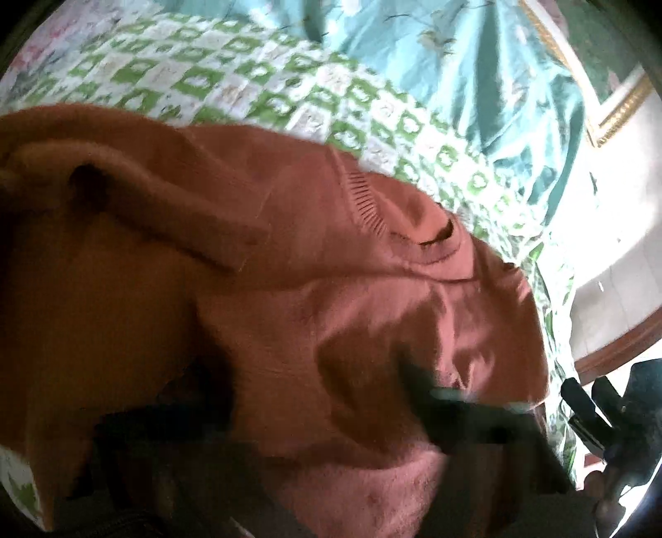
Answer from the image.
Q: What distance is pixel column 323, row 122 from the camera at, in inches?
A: ~8.6 inches
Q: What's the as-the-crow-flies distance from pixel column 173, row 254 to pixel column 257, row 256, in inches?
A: ~1.8 inches
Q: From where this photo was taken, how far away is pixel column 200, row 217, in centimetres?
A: ~9.7 centimetres
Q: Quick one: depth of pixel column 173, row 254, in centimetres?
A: ~10.6 centimetres
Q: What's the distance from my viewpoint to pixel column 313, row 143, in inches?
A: ~7.5 inches
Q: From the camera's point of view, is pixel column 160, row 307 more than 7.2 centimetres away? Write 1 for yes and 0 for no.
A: 1
